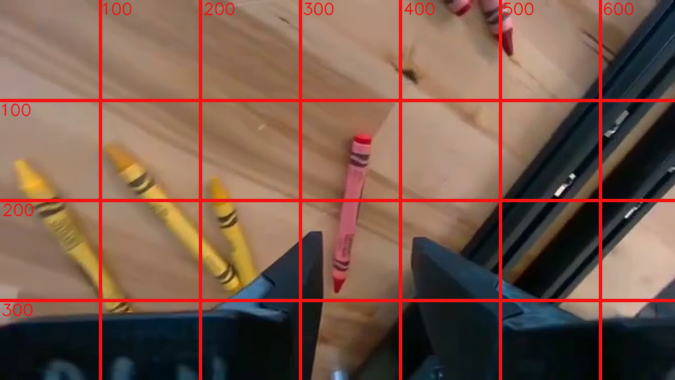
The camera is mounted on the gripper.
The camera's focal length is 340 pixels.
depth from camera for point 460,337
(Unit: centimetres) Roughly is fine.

7

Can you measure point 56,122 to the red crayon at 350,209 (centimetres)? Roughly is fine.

13

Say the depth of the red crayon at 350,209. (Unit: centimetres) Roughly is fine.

17

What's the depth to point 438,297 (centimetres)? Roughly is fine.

9

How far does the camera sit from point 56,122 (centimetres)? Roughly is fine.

14

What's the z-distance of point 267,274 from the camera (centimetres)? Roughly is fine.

7

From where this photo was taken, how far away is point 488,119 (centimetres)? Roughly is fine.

17

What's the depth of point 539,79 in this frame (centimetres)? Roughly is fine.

17

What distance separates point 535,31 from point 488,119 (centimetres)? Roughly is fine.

4

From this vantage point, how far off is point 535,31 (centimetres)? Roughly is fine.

16

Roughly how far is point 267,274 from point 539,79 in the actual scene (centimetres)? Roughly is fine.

17

